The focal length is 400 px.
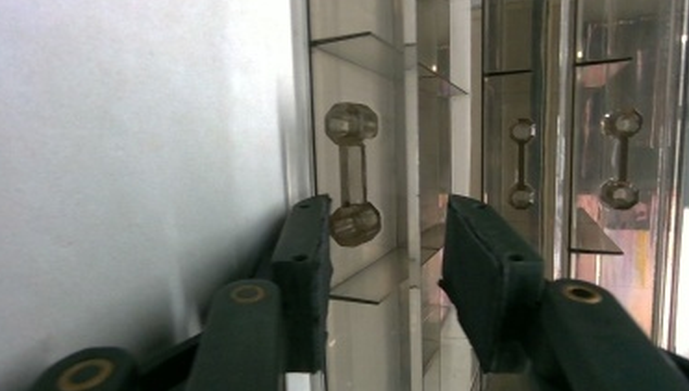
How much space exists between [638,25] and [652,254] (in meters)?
0.083

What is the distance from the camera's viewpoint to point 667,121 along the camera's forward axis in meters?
0.139

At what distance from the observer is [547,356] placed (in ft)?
0.195

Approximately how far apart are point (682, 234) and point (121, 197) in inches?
6.84

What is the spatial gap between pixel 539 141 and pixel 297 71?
105 mm

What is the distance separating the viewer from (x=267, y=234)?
0.298ft

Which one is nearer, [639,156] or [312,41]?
[312,41]

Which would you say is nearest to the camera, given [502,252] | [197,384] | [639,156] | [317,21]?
[197,384]

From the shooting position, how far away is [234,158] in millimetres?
85

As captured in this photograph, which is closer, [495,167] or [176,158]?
[176,158]

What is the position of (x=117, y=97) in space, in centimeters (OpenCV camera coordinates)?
(-3.4, -1.5, 6.1)

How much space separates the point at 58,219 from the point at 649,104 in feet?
0.570

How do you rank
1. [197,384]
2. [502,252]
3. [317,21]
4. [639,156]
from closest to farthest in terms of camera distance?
[197,384], [502,252], [317,21], [639,156]

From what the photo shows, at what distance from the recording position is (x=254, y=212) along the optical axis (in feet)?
0.301

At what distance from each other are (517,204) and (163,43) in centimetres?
13.2

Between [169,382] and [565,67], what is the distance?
16.1 centimetres

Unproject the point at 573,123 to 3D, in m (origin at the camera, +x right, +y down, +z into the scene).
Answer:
(0.087, -0.027, 0.151)

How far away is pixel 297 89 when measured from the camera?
3.93 inches

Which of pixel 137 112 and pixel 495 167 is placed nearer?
pixel 137 112

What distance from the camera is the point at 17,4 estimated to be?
5.0 cm

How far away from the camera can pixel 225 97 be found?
0.083 meters

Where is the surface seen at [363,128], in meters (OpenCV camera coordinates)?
(0.004, -0.015, 0.092)

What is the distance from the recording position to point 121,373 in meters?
0.048
